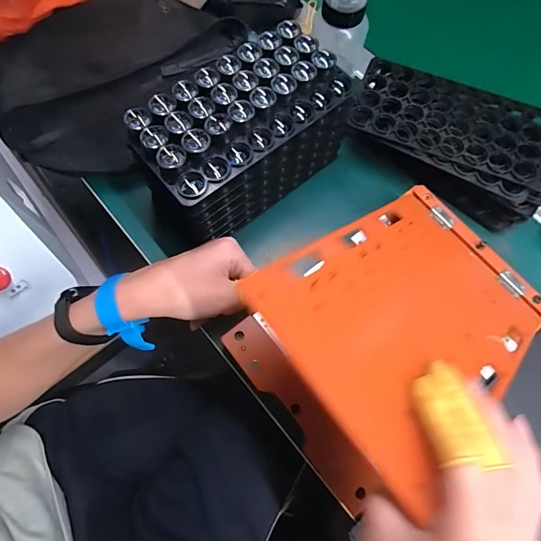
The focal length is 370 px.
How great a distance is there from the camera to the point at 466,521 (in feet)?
0.58

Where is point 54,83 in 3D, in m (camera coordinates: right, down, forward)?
(-0.240, -0.209, 0.406)

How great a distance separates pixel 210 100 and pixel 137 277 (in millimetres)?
160

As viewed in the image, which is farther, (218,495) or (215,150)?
(218,495)

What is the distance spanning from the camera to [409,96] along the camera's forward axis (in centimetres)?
39.0

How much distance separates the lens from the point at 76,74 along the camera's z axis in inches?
16.23

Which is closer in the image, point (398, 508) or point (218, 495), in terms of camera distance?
point (398, 508)

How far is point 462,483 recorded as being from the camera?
0.18 metres

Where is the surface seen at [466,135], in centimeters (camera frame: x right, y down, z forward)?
(19.8, -13.7, 37.4)

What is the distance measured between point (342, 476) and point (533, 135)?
0.37 meters

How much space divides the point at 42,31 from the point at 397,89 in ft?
1.34

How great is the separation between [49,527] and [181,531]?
5.36 inches

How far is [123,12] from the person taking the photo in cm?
42.2

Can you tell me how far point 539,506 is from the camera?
200 millimetres

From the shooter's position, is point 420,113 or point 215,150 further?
point 420,113

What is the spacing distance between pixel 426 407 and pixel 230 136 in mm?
243

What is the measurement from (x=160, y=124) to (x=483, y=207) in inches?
13.19

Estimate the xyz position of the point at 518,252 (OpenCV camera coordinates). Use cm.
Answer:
(26.4, -2.0, 39.9)

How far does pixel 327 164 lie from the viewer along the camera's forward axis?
1.407 ft

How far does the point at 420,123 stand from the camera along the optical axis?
0.38 meters

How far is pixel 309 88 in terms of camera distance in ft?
1.08

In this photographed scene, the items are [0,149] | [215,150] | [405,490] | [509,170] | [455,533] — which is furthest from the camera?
[0,149]

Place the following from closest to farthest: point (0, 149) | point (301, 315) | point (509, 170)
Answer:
point (301, 315)
point (509, 170)
point (0, 149)
